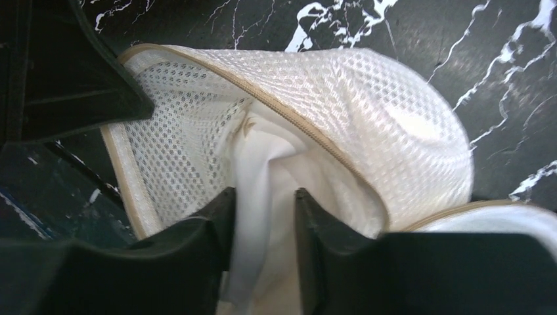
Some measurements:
whats closer to the camera the bra @ (263, 164) or pixel (47, 214)
Use a full sentence. Between the bra @ (263, 164) and pixel (47, 214), the one more in the foreground is the bra @ (263, 164).
I want to know how far pixel (49, 169) is from the camera. Use a full sentence. The distance from the camera to pixel (49, 169) is 25.9 centimeters.
Tell me whether pixel (362, 20) is closer to the camera than pixel (52, 95). True or false? false
How far from pixel (255, 29) is the bra @ (263, 164)? Use a full sentence. From the bra @ (263, 164) to pixel (255, 29) it is 11.9 centimeters.
Ranking pixel (81, 72) and pixel (139, 155) by distance from the camera, which comes out farther? Use a full sentence. When pixel (81, 72) and pixel (139, 155) are compared by camera distance, the farther is pixel (139, 155).
So is pixel (255, 29) further from the camera than 13 centimeters, would you say? True or false? true
What is the distance between pixel (139, 155) and pixel (52, 95), measured point to point? Use a full sentence. Pixel (52, 95) lies at a distance from pixel (139, 155) of about 7.0 centimeters.
